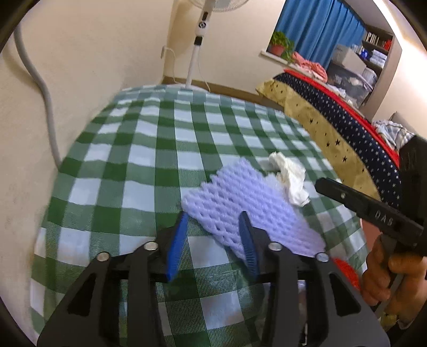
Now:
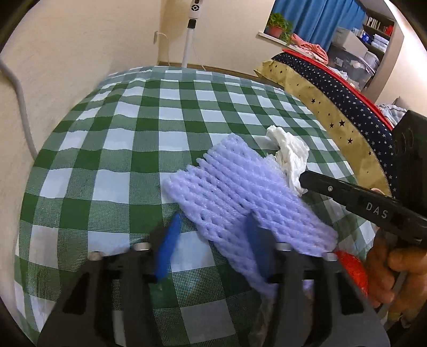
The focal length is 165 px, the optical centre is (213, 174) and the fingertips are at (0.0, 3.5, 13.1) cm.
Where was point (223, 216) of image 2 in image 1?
[235, 224]
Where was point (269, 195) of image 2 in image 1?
[272, 207]
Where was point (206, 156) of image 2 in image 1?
[218, 172]
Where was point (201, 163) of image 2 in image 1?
[214, 179]
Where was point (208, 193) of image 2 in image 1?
[221, 206]
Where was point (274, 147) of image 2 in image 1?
[275, 169]
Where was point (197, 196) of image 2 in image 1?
[211, 210]
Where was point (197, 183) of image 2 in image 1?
[210, 198]
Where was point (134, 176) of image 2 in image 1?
[158, 189]
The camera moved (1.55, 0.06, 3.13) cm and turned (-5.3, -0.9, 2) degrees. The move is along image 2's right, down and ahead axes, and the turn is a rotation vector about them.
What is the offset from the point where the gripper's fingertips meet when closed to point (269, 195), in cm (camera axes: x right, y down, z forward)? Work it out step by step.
Match in image 1: (272, 207)
Lens distortion: small
With the camera's turn undone = (272, 207) rotated by (5.3, 0.9, -2) degrees = (275, 189)
Disparity in x = 275 - 269 = 6 px, too small to triangulate
Estimated depth ~ 13.0 cm
Right of the camera ~ 4.7 cm
Down from the camera ~ 1.8 cm
Offset = (right, down, depth) - fingertips = (4.7, 1.8, 13.0) - (0.0, 3.5, 13.1) = (4.7, -1.7, -0.1) cm
Would closing now pinch that exact spot? maybe
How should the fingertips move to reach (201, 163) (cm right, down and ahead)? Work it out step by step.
Match in image 1: (214, 179)
Lens distortion: small
With the camera's turn undone = (214, 179) rotated by (5.3, 0.9, -2) degrees = (217, 164)
Disparity in x = 217 - 201 = 16 px
Pixels from centre = 217 - 213 = 4 px
Depth = (focal length * move right - pixels from centre * move ahead) / disparity = (165 * 1.55 - 4 * 3.13) / 16 = (255.75 - 12.52) / 16 = 243.23 / 16 = 15.2 cm
Right of the camera = (x - centre x) * depth / focal length = (201 - 213) * 15.2 / 165 = -1.1 cm
Down from the camera = (y - centre y) * depth / focal length = (163 - 174) * 15.2 / 165 = -1.0 cm
Offset = (right, down, depth) - fingertips = (-1.1, -1.0, 15.2) - (0.0, 3.5, 13.1) = (-1.1, -4.5, 2.1) cm
Would closing now pinch that exact spot? no
